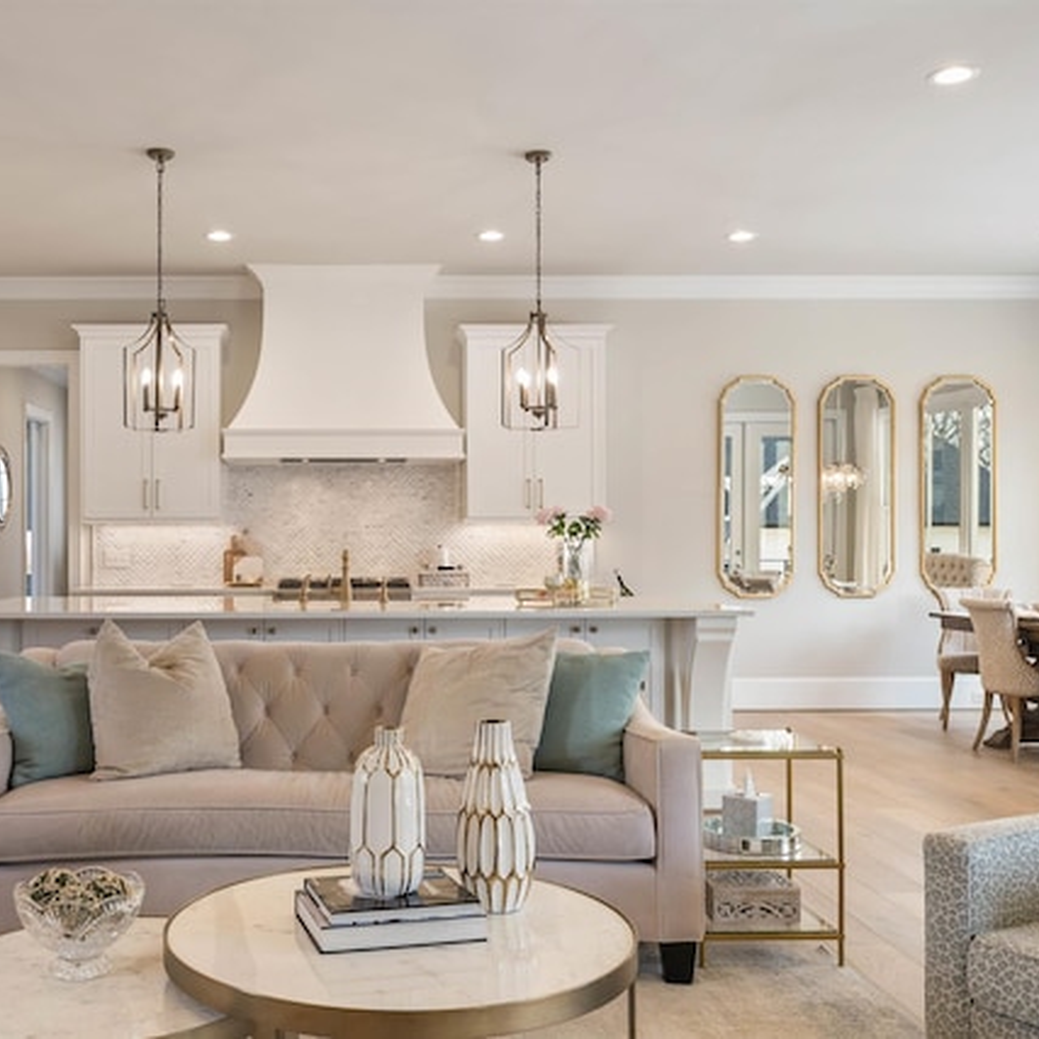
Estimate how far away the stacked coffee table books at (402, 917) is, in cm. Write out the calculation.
Edge pixels: (295, 916), (480, 902)
Physical size ≈ 31.1 cm
Apparent size = √((480 - 295)² + (916 - 902)²) = 186 px
Focal length ≈ 1210 px
Depth = focal length · physical size / apparent size = 1210 · 31.1 / 186 = 202.3 cm
